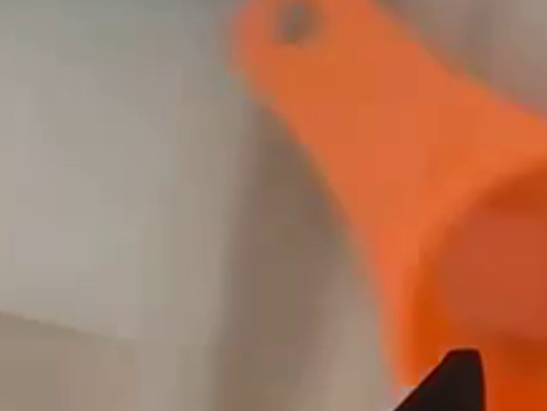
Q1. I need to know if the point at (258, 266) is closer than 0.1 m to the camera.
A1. nope

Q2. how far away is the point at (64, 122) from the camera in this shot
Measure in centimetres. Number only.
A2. 23

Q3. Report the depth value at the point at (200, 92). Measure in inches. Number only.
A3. 9

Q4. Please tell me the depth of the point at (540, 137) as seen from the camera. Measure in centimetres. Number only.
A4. 16

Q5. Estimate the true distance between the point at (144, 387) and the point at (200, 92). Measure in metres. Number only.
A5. 0.08

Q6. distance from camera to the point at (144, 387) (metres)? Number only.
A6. 0.24

